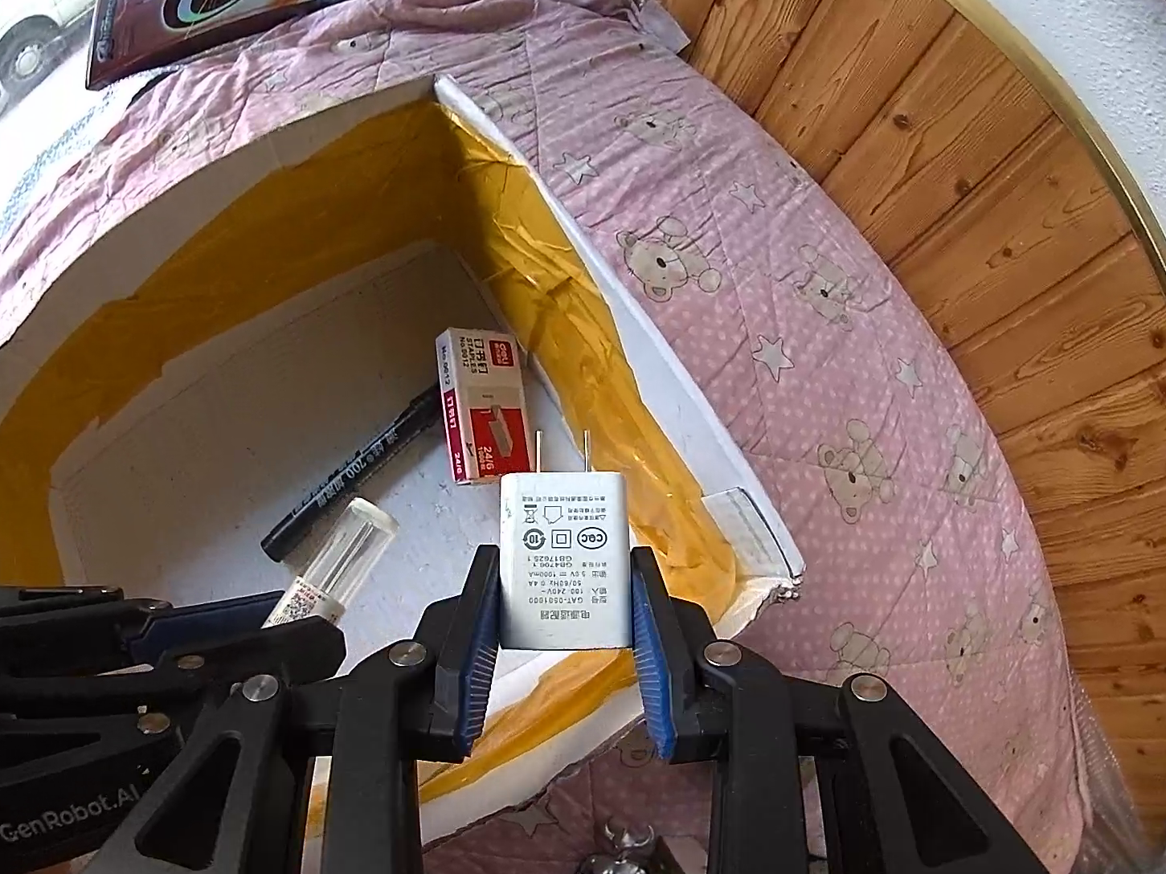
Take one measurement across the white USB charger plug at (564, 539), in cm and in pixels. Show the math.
Actual span ≈ 4.1 cm
Endpoints: (564, 471), (566, 649)
Span in pixels = √((566 − 564)² + (649 − 471)²) = 178 px
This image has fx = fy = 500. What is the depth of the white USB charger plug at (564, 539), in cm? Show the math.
Distance = focal length × actual span ÷ span in pixels = 500 × 4.1 ÷ 178 = 11.5 cm
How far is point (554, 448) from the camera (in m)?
0.244
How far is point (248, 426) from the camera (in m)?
0.222
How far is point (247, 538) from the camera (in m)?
0.208
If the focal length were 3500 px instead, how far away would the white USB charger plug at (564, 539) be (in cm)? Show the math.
Distance = focal length × actual span ÷ span in pixels = 3500 × 4.1 ÷ 178 = 80.6 cm
